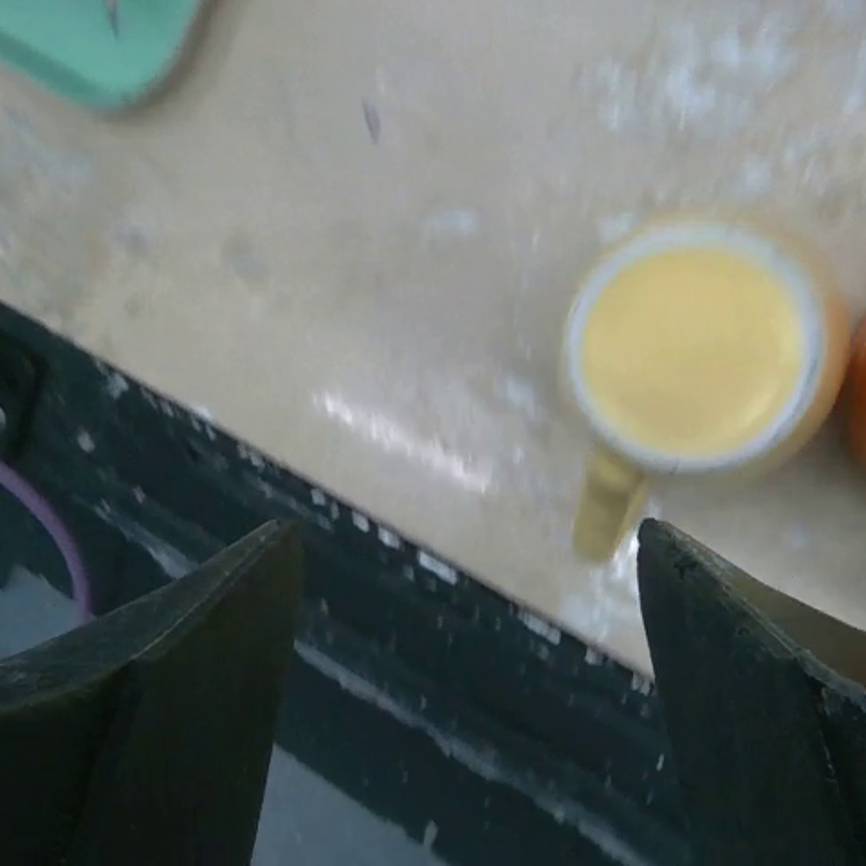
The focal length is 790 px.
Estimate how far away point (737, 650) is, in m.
0.10
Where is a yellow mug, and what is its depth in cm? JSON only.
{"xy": [706, 320], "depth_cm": 17.3}
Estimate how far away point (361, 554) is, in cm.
32.1
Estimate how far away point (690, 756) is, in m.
0.12
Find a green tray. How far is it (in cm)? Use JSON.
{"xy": [47, 36], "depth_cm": 34.0}
